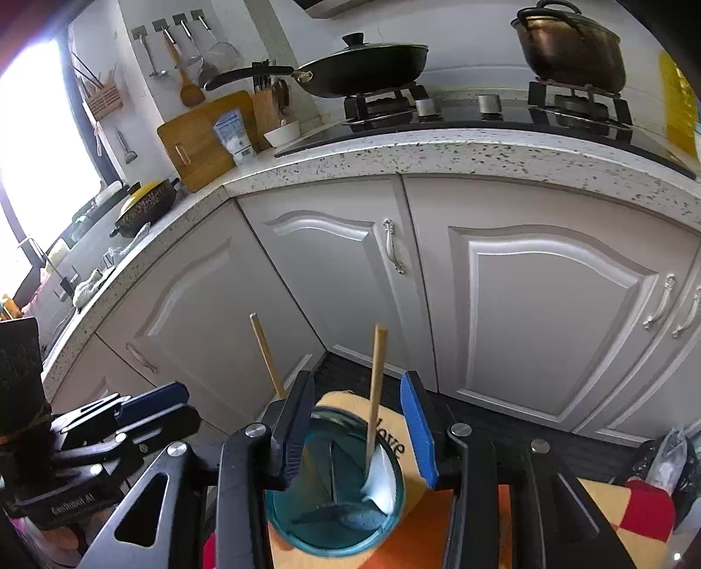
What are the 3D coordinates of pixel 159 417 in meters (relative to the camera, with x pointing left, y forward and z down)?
(0.103, 0.108, 0.057)

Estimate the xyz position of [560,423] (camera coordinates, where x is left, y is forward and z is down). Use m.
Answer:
(-0.552, 0.516, 0.300)

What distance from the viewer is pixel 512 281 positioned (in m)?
0.349

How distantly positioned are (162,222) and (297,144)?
415 millimetres

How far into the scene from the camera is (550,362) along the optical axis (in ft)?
1.340

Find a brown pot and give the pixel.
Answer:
(570, 48)

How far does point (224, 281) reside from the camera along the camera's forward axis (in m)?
0.623

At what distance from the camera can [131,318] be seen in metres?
0.440

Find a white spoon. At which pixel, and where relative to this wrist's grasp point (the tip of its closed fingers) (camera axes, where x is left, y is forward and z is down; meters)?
(381, 477), offset (-0.021, 0.045, 0.088)

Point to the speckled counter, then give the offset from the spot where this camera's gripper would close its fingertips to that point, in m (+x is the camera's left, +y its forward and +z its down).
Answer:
(438, 153), offset (-0.095, 0.125, -0.212)

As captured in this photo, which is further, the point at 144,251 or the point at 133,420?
the point at 144,251

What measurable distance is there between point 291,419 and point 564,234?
0.349 m

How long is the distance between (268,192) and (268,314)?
0.381 metres

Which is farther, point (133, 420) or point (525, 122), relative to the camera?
point (525, 122)

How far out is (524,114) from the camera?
0.893 ft

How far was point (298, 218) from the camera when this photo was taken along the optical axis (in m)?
0.517

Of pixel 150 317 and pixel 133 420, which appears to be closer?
pixel 133 420

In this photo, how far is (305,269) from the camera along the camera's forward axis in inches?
25.96

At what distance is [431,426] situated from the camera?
3.28 inches

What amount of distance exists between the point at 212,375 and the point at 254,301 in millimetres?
239

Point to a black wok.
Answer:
[364,66]
